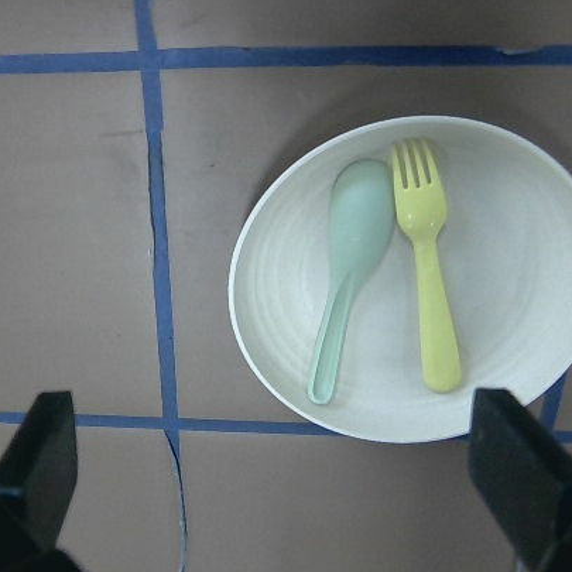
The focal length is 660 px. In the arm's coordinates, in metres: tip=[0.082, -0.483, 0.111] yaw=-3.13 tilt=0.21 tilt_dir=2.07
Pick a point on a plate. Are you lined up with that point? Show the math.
Plate: at (521, 253)
Where the gripper would land: (218, 181)
Offset right in the image: about 0.154 m
Offset up in the image: about -0.040 m
Image right, in the arm's axes = (cos(yaw), sin(yaw)) = (cos(-3.13), sin(-3.13)) = (-1.000, -0.012)
Image up, in the arm's axes = (-sin(yaw), cos(yaw)) = (0.012, -1.000)
Move = offset right * image right + offset up * image up = 0.154 * (-1.000, -0.012) + (-0.040) * (0.012, -1.000) = (-0.154, 0.038) m
New position = tip + move = (0.082, -0.483) + (-0.154, 0.038) = (-0.072, -0.445) m
Distance to move = sqrt((-0.154)^2 + 0.038^2) = 0.159 m
Lined up (within 0.02 m)? 0.159 >= 0.02, so no
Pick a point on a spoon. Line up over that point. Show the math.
Spoon: at (362, 206)
Where the gripper would land: (218, 181)
Offset right in the image: about 0.069 m
Offset up in the image: about -0.011 m
Image right, in the arm's axes = (cos(yaw), sin(yaw)) = (cos(-3.13), sin(-3.13)) = (-1.000, -0.012)
Image up, in the arm's axes = (-sin(yaw), cos(yaw)) = (0.012, -1.000)
Move = offset right * image right + offset up * image up = 0.069 * (-1.000, -0.012) + (-0.011) * (0.012, -1.000) = (-0.069, 0.010) m
New position = tip + move = (0.082, -0.483) + (-0.069, 0.010) = (0.013, -0.473) m
Distance to move = sqrt((-0.069)^2 + 0.010^2) = 0.070 m
Already lined up (within 0.02 m)? 0.070 >= 0.02, so no
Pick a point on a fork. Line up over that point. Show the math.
Fork: at (421, 209)
Where the gripper would land: (218, 181)
Offset right in the image: about 0.098 m
Offset up in the image: about -0.013 m
Image right, in the arm's axes = (cos(yaw), sin(yaw)) = (cos(-3.13), sin(-3.13)) = (-1.000, -0.012)
Image up, in the arm's axes = (-sin(yaw), cos(yaw)) = (0.012, -1.000)
Move = offset right * image right + offset up * image up = 0.098 * (-1.000, -0.012) + (-0.013) * (0.012, -1.000) = (-0.098, 0.012) m
New position = tip + move = (0.082, -0.483) + (-0.098, 0.012) = (-0.016, -0.471) m
Distance to move = sqrt((-0.098)^2 + 0.012^2) = 0.099 m
Already lined up (within 0.02 m)? 0.099 >= 0.02, so no
